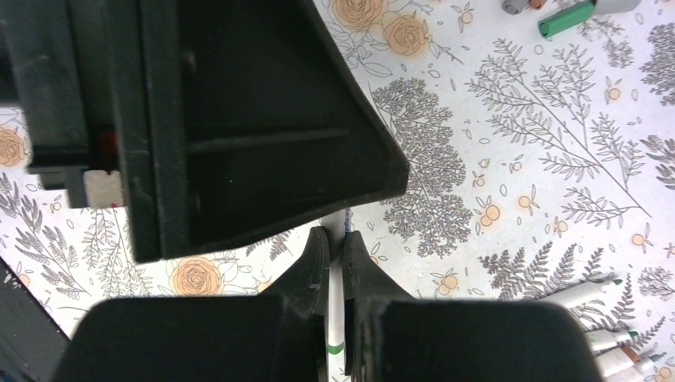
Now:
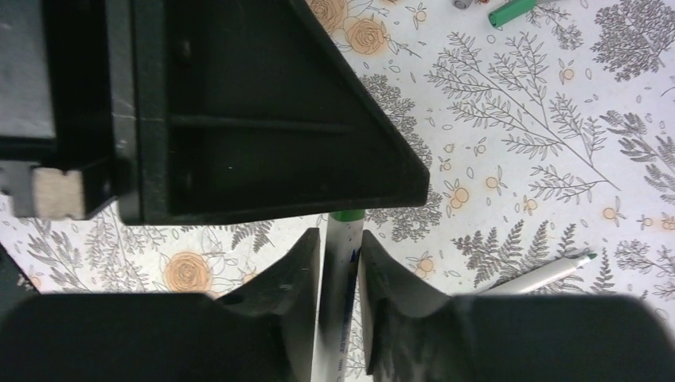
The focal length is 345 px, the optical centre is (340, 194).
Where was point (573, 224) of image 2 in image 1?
[601, 249]
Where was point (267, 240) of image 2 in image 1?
[284, 248]
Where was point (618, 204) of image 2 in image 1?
[648, 231]
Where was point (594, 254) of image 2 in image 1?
[619, 279]
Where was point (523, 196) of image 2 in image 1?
[554, 217]
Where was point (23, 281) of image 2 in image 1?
[10, 278]
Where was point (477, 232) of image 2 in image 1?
[505, 252]
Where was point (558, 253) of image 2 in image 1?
[583, 276]
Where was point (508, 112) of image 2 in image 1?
[548, 130]
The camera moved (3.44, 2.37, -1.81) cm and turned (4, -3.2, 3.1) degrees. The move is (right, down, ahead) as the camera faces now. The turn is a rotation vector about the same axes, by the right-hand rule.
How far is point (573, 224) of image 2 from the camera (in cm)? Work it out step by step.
In image 1: (601, 249)
Lens distortion: small
Corrected for the turn = (601, 249) rotated by (-4, 3.2, -3.1) degrees = (640, 261)
Shift in x = 640 - 573 = 67 px
Pixels from centre = 640 - 340 = 300 px
Depth = (focal length * move right - pixels from centre * move ahead) / shift = (345 * 3.44 - 300 * (-1.81)) / 67 = (1186.8 - (-543)) / 67 = 1729.8 / 67 = 25.8 cm
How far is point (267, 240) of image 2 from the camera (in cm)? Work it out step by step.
In image 1: (284, 248)
Lens distortion: small
Corrected for the turn = (284, 248) rotated by (-4, 3.2, -3.1) degrees = (307, 275)
Shift in x = 307 - 267 = 40 px
Pixels from centre = 307 - 340 = -33 px
Depth = (focal length * move right - pixels from centre * move ahead) / shift = (345 * 3.44 - (-33) * (-1.81)) / 40 = (1186.8 - 59.73) / 40 = 1127.07 / 40 = 28.2 cm
